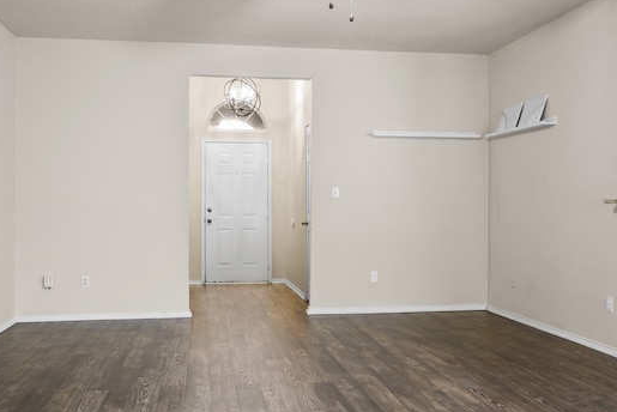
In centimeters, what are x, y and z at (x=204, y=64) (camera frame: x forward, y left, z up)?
(543, 105, 143)

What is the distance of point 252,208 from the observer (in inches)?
315

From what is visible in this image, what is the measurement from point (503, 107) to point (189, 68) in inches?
127

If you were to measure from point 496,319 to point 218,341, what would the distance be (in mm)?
2794

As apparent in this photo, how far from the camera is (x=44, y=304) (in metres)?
5.13

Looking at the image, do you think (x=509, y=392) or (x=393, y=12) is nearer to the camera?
(x=509, y=392)

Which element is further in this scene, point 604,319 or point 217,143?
point 217,143

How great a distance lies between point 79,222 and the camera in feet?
17.1

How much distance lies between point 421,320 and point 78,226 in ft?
11.4

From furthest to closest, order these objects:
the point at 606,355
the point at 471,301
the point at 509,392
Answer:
the point at 471,301, the point at 606,355, the point at 509,392

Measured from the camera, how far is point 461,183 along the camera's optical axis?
19.4ft

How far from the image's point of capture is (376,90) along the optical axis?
577 cm

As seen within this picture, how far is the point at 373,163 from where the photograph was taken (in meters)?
5.76

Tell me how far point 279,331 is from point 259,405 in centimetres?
184

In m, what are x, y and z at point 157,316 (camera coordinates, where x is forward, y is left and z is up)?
(5.31, 1.50, -1.10)

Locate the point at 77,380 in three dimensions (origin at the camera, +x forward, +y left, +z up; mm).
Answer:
(3348, 1457, -1098)

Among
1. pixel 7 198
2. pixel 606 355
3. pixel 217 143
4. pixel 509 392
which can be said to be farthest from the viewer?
pixel 217 143

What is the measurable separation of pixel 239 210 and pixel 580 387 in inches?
215

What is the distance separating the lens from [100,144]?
5265mm

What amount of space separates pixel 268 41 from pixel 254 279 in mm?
3802

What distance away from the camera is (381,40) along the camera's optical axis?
211 inches

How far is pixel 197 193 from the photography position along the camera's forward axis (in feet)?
25.8
